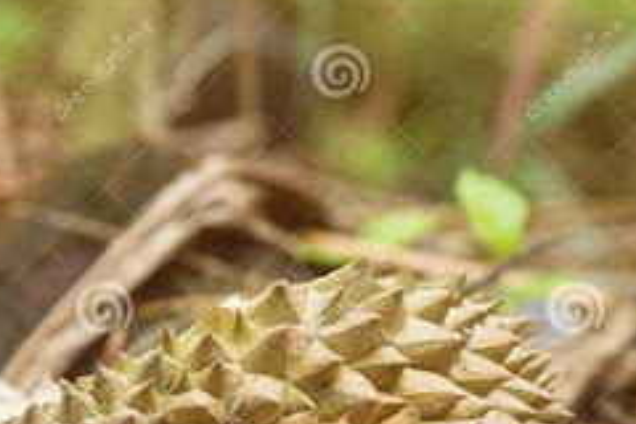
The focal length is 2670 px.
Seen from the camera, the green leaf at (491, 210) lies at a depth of 1063 mm.
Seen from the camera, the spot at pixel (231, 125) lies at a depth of 1165 mm.
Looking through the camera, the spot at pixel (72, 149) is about 1095 mm away.
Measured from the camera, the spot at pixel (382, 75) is 1056 mm away.
